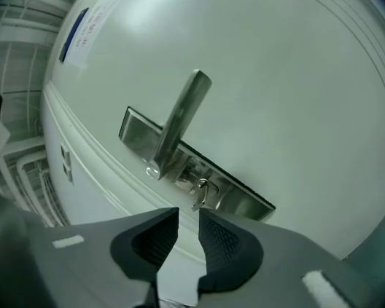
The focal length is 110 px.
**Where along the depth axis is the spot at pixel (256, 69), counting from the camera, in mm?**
115

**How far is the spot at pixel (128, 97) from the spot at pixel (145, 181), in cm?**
17.0

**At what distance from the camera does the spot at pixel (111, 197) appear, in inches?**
9.1

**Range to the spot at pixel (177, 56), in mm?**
133

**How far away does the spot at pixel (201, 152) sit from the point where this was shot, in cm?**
16.7

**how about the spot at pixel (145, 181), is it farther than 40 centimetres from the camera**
no

